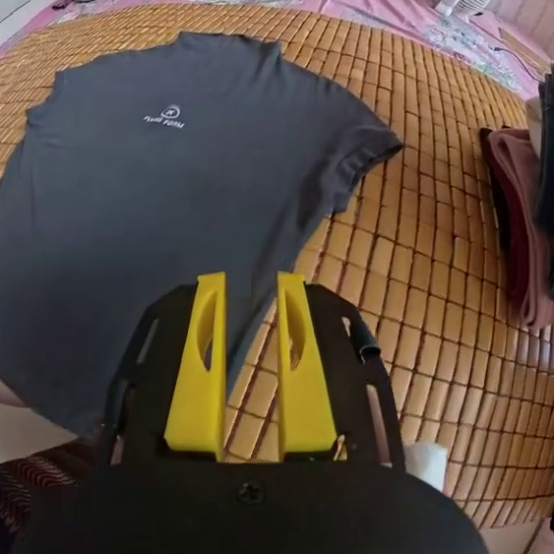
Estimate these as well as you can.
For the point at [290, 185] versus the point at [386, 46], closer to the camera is the point at [290, 185].
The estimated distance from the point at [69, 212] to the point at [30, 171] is 5.0 inches.
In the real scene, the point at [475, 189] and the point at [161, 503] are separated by 16.4 inches, point to point.
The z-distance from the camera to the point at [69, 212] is 10.0 inches.
